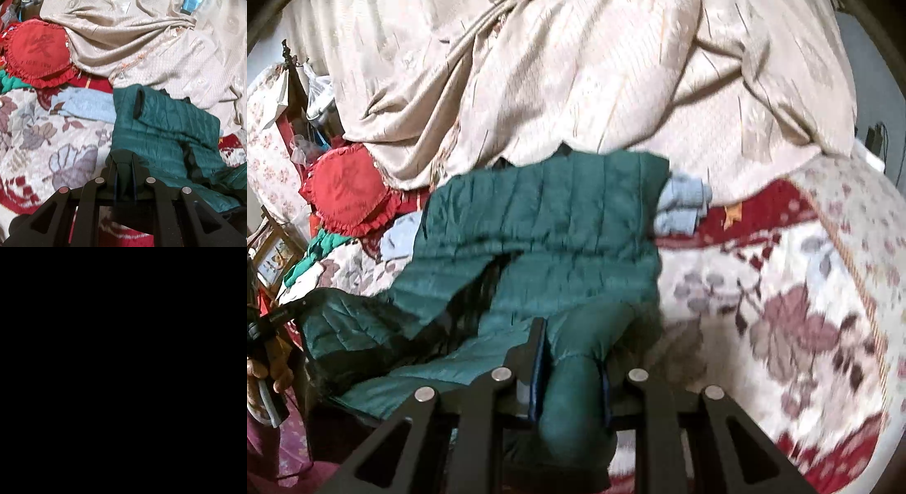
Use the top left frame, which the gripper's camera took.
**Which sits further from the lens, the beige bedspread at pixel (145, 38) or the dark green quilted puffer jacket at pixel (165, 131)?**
That would be the beige bedspread.

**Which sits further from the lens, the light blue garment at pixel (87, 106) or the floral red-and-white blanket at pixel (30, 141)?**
That would be the light blue garment.

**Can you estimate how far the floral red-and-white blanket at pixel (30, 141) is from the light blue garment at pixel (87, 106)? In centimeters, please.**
Roughly 21.4 cm in a straight line.

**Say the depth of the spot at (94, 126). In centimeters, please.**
Looks like 33.4 cm.

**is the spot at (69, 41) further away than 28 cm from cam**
Yes.

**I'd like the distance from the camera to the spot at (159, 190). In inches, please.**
Its depth is about 2.5 in.

